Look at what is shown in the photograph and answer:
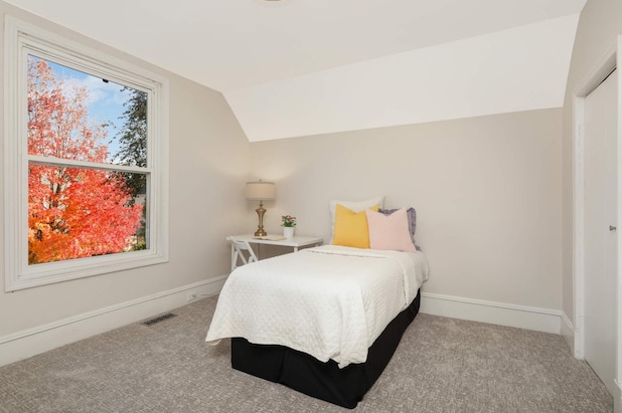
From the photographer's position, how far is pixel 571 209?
8.28ft

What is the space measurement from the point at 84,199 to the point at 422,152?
3137mm

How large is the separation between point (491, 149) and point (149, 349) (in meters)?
3.34

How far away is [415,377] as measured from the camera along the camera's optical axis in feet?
6.81

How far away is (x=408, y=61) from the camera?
2.99 meters

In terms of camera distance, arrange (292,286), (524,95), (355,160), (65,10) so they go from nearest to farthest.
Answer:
(292,286), (65,10), (524,95), (355,160)

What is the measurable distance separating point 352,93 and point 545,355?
2767 millimetres

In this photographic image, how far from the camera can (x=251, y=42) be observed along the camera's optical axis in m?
2.79

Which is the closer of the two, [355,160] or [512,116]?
[512,116]

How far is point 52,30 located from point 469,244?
3.90 metres

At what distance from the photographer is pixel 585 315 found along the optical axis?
2.28m

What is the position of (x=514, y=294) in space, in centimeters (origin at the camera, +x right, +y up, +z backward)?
(183, -79, -300)

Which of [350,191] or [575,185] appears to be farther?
[350,191]

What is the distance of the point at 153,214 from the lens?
3277mm

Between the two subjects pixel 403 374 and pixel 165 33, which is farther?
pixel 165 33

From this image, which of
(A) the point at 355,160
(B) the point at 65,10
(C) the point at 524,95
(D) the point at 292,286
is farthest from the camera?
(A) the point at 355,160

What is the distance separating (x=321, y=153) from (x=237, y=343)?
246 centimetres

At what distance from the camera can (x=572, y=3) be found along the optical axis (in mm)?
2211

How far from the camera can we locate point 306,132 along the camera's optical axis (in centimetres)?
407

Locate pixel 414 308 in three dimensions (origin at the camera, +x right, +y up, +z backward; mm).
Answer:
(961, -957, -3111)

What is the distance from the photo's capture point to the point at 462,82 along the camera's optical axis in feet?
9.74

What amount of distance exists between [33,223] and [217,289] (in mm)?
1987

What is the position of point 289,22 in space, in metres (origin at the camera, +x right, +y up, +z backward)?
(-0.16, 1.37, -2.46)
